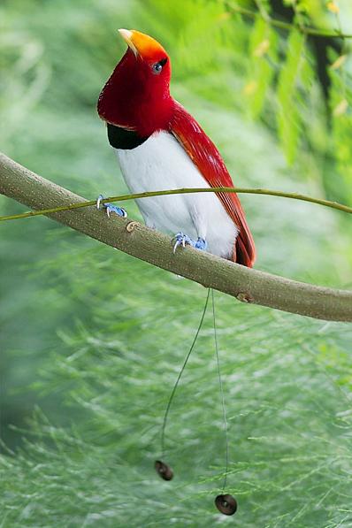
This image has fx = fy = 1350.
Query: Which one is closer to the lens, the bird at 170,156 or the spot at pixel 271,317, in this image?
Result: the bird at 170,156
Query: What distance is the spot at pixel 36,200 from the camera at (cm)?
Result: 65.9 centimeters
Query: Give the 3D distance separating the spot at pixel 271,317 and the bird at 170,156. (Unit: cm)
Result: 27.3 centimeters
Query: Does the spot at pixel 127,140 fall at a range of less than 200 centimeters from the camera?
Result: yes
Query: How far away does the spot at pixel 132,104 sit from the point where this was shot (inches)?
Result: 27.5 inches
